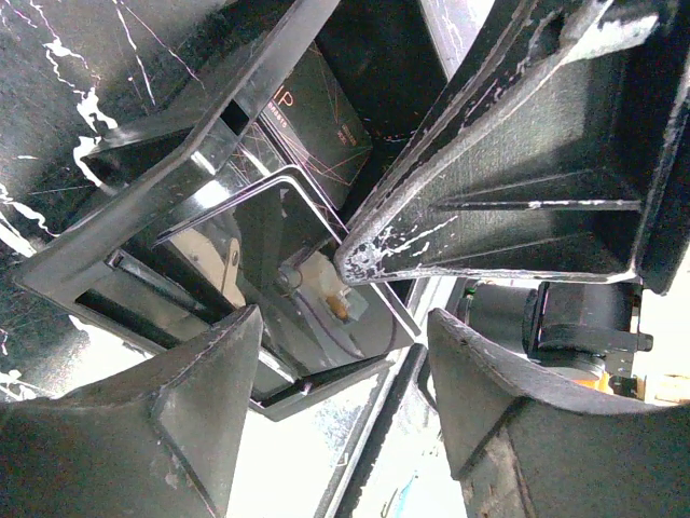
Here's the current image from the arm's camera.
In this image, the depth of the spot at (137, 134) is roughly 13.6 cm.
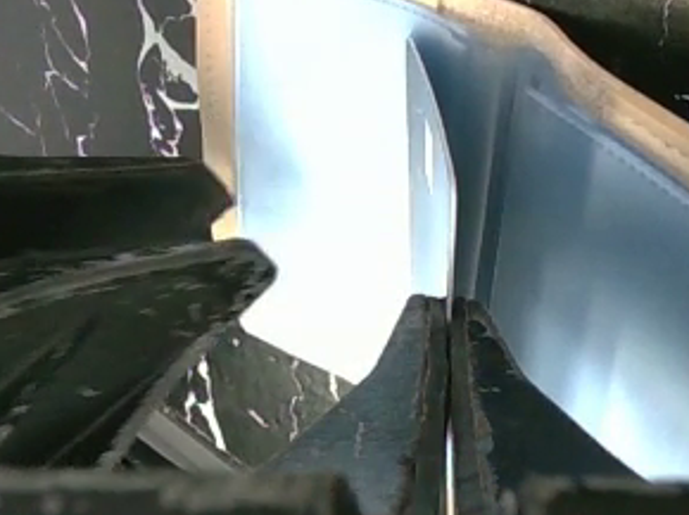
In this image, the depth of the spot at (36, 191) is roughly 18.8 cm.
